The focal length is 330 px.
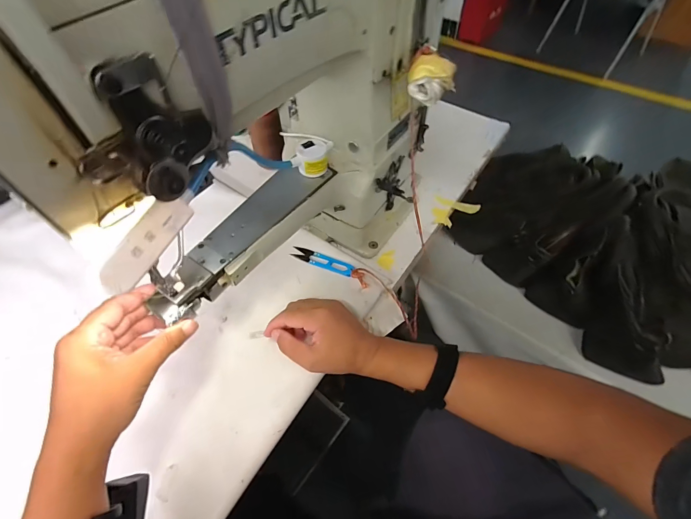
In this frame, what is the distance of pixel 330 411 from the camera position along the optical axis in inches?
42.63

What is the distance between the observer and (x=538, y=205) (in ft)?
2.123

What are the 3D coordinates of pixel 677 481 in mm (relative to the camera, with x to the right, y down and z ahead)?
(232, 155, 233)

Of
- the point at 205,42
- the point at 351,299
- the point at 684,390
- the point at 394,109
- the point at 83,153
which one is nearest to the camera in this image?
the point at 83,153

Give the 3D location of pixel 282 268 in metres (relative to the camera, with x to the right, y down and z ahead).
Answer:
(-0.094, 0.014, 0.496)

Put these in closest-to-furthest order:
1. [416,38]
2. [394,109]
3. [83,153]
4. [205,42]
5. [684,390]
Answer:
[83,153] < [205,42] < [416,38] < [394,109] < [684,390]

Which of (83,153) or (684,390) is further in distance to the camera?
(684,390)

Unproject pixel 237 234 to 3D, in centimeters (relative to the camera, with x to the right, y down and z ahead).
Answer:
(-11.7, -2.7, 36.1)

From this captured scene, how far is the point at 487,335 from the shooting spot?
2.475 ft

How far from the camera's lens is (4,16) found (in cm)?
11.0

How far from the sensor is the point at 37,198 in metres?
0.164

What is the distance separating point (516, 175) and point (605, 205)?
18.2 centimetres

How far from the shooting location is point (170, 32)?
0.579 feet

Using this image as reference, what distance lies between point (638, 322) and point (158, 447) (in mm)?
676

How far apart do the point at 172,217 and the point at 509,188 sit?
68.2 centimetres

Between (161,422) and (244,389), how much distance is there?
0.095m

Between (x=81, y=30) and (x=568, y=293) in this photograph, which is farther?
(x=568, y=293)

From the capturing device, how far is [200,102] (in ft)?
0.692

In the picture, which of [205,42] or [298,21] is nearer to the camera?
[205,42]

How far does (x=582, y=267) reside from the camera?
0.568 m

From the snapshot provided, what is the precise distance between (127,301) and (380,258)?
1.139 feet

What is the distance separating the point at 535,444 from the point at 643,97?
2.646 metres

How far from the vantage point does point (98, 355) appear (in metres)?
0.268
